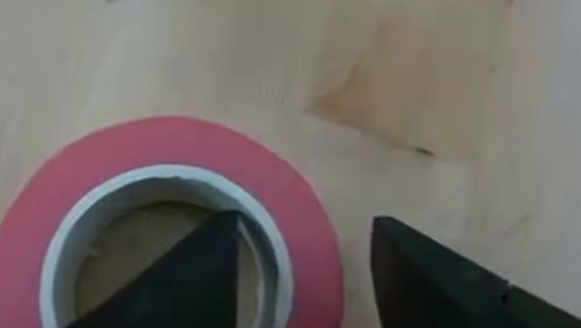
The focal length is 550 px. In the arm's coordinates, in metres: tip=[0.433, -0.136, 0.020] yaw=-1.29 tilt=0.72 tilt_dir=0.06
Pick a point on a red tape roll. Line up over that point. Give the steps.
Red tape roll: pixel (162, 140)
Spot straight below the gripper: (304, 238)
Offset right in the image ≈ -0.029 m
Offset up in the image ≈ 0.018 m
Image right, in the arm's axes = (cos(yaw), sin(yaw)) = (cos(-1.29), sin(-1.29)) = (0.277, -0.961)
Image up, in the arm's axes = (-sin(yaw), cos(yaw)) = (0.961, 0.277)
Move = offset right × image right + offset up × image up = -0.029 × (0.277, -0.961) + 0.018 × (0.961, 0.277) = (0.009, 0.033) m
Target = tip + move = (0.433, -0.136) + (0.009, 0.033) = (0.442, -0.103) m
Length of the move = √(0.009² + 0.033²) = 0.034 m
Lined up before moving (within 0.02 m)? 0.034 ≥ 0.02, so no
